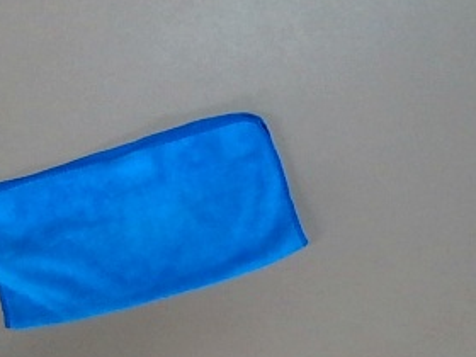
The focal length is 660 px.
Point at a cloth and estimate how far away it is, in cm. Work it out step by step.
Position in the image: (184, 208)
Edges: (110, 150), (144, 301)
Apparent size = √((144 - 110)² + (301 - 150)²) = 155 px
True size ≈ 14.9 cm
Distance = focal length × true size / apparent size = 660 × 14.9 / 155 = 63.4 cm
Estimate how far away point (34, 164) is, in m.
0.625
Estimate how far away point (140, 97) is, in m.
0.614
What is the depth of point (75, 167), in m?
0.622
